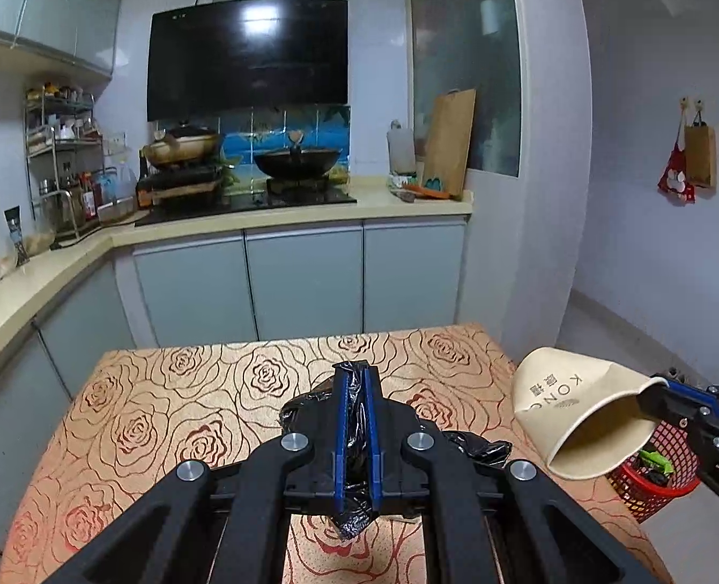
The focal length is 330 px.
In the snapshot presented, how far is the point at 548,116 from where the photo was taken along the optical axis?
28.50 inches

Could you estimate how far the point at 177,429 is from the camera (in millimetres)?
318

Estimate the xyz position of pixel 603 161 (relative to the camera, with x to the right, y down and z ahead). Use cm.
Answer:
(164.6, -88.5, 164.2)

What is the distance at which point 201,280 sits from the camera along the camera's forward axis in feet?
3.028

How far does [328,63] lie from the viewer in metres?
1.131

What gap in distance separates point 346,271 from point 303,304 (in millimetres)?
171

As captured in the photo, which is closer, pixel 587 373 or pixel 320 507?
pixel 320 507

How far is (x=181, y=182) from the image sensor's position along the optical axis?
0.912 meters

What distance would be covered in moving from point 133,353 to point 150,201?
99.2 centimetres

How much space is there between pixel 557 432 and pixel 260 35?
1479mm

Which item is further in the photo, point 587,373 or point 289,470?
point 587,373

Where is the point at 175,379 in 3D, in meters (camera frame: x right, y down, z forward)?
(-0.257, 0.122, 0.402)

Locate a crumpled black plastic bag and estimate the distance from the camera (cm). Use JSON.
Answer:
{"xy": [356, 417], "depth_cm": 10.3}

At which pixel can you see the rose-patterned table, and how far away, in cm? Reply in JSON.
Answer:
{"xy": [164, 424], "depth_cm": 32.3}

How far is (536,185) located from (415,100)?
0.848m

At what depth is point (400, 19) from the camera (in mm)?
1184

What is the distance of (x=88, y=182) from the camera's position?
36.60 inches

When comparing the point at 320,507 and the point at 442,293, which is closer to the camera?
the point at 320,507

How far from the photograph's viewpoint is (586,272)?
199.3 cm
